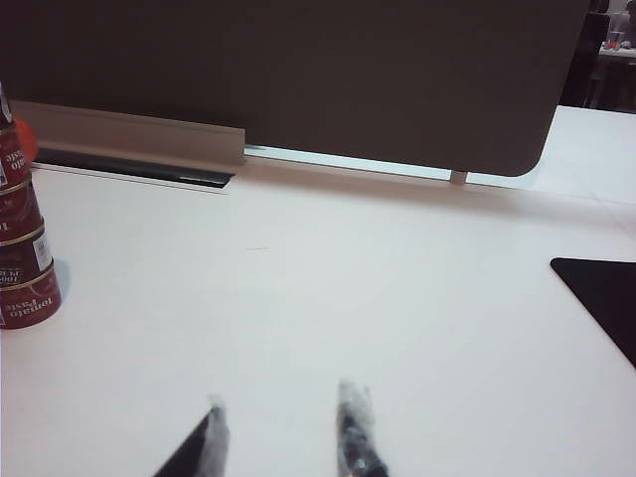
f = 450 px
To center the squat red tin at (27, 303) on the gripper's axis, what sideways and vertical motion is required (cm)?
left 21.3, down 13.4

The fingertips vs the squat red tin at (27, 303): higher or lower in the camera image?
lower

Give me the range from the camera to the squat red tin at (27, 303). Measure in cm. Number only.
33.3

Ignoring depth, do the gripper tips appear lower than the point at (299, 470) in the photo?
no

